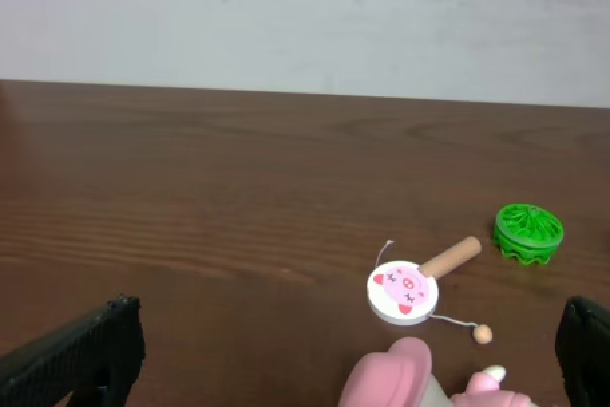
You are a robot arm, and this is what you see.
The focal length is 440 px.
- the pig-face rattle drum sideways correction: Right: 3.9 cm.
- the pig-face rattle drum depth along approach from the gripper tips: 16.1 cm.
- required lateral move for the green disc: Right.
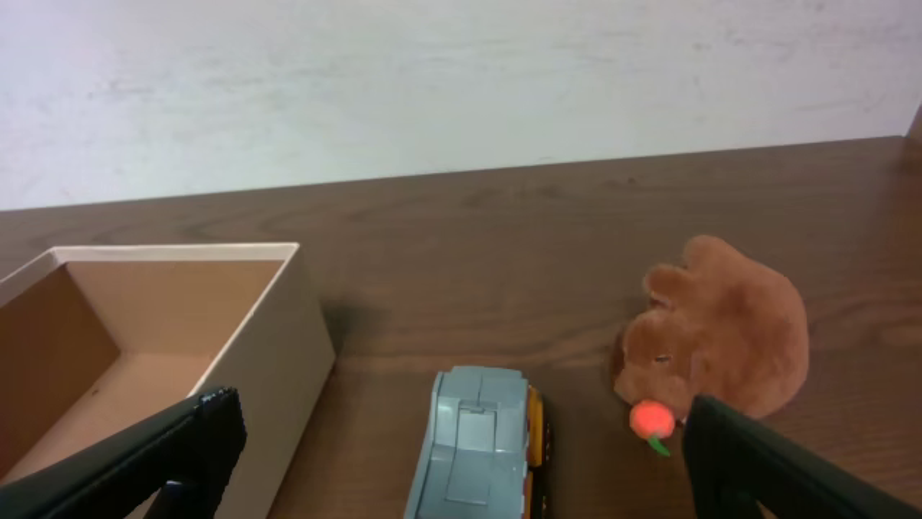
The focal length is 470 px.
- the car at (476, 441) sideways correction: Right: 0.8 cm.
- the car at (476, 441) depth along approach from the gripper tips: 8.1 cm.
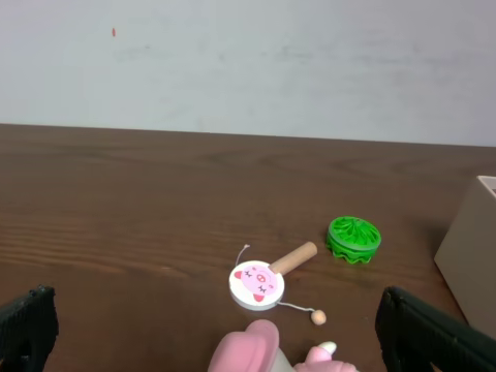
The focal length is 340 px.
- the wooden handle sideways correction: Right: 8.1 cm.
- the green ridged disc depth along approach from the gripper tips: 21.2 cm.
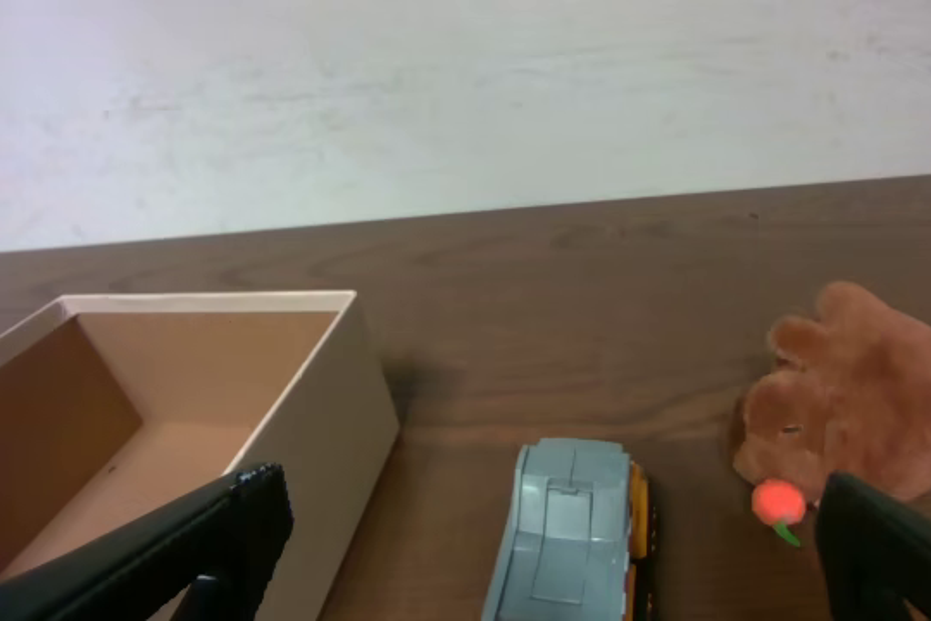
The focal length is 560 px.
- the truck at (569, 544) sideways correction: Right: 0.9 cm.
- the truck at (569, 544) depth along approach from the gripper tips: 7.7 cm.
